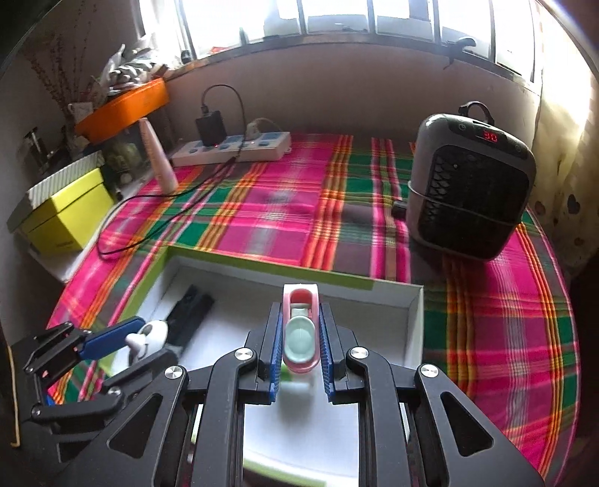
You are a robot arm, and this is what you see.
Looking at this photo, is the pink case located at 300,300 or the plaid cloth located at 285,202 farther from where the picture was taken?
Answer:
plaid cloth
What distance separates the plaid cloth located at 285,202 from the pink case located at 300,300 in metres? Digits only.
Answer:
0.188
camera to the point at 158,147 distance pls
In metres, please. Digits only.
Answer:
0.295
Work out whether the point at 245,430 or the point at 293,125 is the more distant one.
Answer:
point at 293,125
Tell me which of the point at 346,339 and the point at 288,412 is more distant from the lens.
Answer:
point at 288,412
